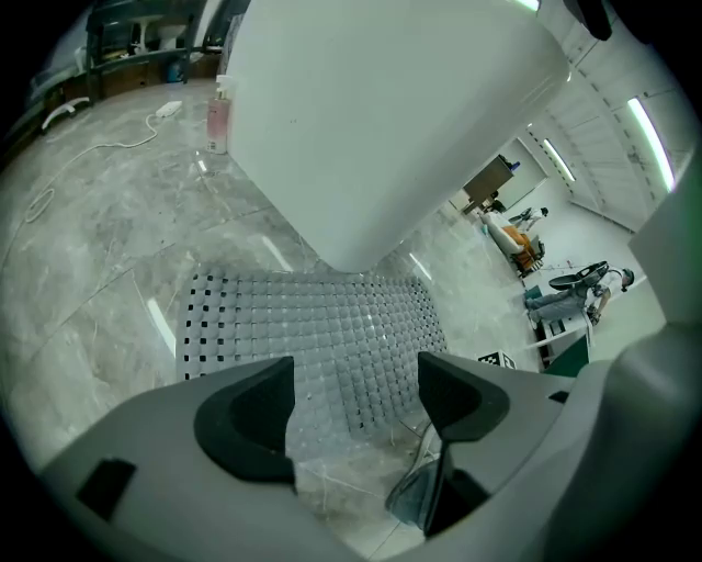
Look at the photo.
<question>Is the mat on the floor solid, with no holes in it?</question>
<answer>No, the mat has many small holes in it.</answer>
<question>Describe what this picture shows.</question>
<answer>A wide-angle view past a gripper's two dark-tipped jaws shows a perforated mat on a shiny tiled floor beside a large white object, with people and equipment in the background.</answer>
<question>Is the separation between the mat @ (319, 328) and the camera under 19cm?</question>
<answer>No</answer>
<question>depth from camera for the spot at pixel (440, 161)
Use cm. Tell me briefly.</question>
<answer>Close to 19.5cm.</answer>
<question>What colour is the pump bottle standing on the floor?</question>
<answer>Pink</answer>
